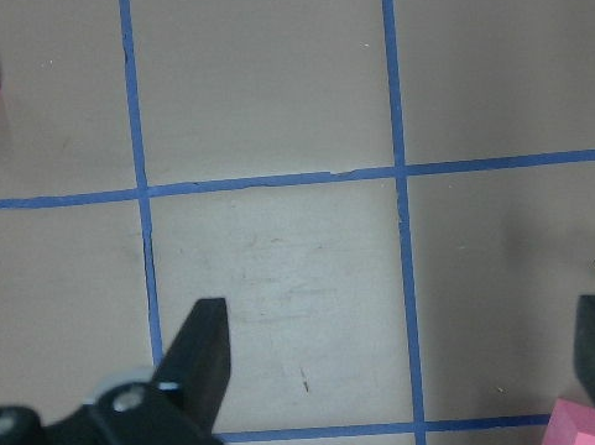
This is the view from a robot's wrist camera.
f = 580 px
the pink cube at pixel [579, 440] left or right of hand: right
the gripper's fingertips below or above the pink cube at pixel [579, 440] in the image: above
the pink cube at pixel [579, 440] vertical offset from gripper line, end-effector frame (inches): down 9.4
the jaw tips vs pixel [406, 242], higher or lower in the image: lower
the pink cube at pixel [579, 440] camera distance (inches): 18.2
